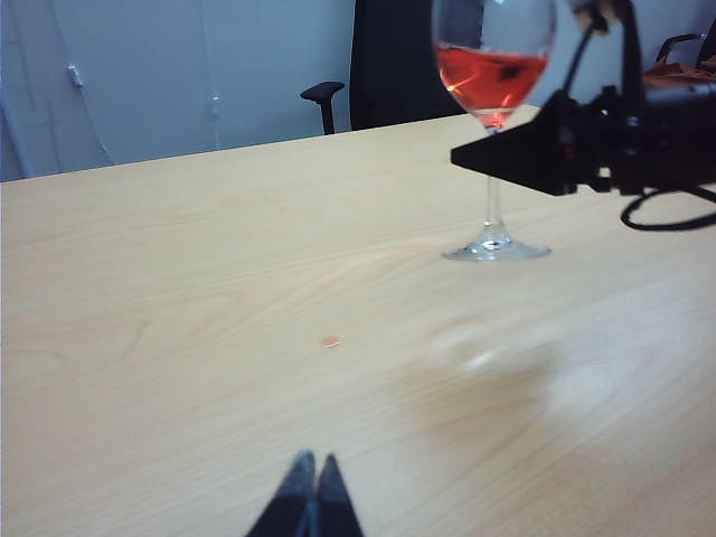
Comparing how far pixel [77, 329] and the goblet located at [493, 67] are from the camera, the nearer is the goblet located at [493, 67].
Depth comparison of pixel [244, 326] and pixel [587, 398]: the farther is pixel [244, 326].
In the real scene, pixel [201, 56] and pixel [90, 313] are separated by 1.554 m, point to point.
The estimated depth of pixel [201, 56] from the camera is 1.702 m.
From the camera's viewpoint, the closer of pixel [604, 496] and pixel [152, 147] is pixel [604, 496].
Pixel [77, 329] lies at a distance from the goblet located at [493, 67] of about 0.333 m.
The range from the camera to pixel [90, 313] is 0.383 m.
